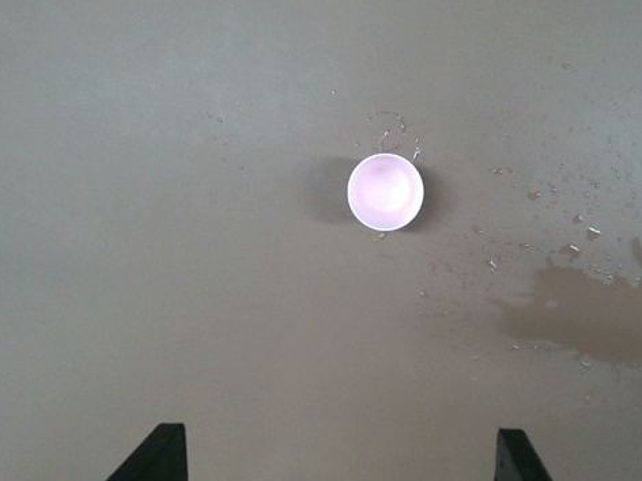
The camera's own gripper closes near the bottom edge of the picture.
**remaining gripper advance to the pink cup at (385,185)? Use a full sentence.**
Ignoring sideways offset, the pink cup at (385,185) is ahead of the fingertips along the gripper's axis by 39.0 centimeters.

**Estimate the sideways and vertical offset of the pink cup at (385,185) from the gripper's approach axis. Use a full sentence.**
The sideways and vertical offset from the gripper's axis to the pink cup at (385,185) is 2.0 centimeters to the right and 10.4 centimeters up.

